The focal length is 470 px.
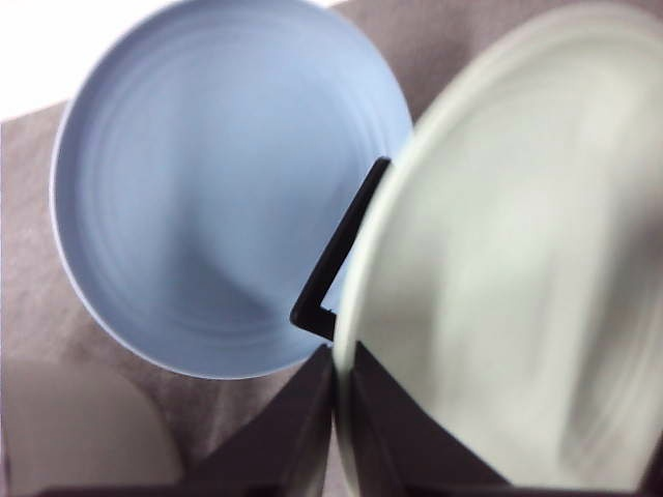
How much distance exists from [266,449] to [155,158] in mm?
194

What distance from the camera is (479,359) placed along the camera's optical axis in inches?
6.02

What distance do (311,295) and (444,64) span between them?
0.21 m

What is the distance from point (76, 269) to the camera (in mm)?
207

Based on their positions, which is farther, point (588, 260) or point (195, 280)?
point (195, 280)

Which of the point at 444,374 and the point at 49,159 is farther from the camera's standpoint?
the point at 49,159

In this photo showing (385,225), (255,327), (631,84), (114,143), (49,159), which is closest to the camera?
(385,225)

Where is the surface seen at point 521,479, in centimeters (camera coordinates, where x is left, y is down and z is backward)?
(-6.2, 7.9, -16.0)

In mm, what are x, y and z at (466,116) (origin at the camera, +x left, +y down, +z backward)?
(-33, -34, -123)

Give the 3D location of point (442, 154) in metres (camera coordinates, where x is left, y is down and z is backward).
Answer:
(-0.028, -0.025, -0.127)

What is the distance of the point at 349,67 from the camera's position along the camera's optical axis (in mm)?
253

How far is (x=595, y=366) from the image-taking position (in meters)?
0.17

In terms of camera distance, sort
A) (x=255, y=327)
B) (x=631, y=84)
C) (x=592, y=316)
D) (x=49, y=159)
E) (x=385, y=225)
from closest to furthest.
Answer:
(x=385, y=225), (x=631, y=84), (x=592, y=316), (x=255, y=327), (x=49, y=159)

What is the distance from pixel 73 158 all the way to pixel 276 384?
7.72 inches

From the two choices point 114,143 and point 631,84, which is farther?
point 114,143

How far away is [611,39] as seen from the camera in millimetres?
132

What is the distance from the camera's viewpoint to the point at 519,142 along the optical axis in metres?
0.14

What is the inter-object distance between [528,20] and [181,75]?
0.812 ft

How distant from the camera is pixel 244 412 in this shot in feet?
1.09

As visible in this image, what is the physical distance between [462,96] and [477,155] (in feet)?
0.07

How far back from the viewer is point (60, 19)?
19.68 inches

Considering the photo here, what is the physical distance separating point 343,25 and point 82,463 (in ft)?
0.90

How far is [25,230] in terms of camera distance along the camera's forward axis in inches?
21.88
